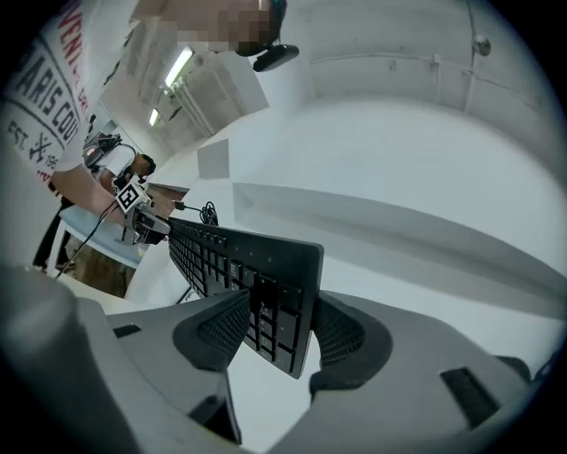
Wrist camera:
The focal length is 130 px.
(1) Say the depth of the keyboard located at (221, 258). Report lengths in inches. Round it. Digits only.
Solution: 5
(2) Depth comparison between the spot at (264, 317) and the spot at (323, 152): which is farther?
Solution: spot at (323, 152)
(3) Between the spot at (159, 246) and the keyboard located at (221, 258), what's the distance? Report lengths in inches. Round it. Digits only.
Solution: 30
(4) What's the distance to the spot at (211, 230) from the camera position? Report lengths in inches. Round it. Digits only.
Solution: 5
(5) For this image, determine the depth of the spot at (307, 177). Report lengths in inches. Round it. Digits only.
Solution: 18
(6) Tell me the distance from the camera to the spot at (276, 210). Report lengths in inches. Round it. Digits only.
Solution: 26
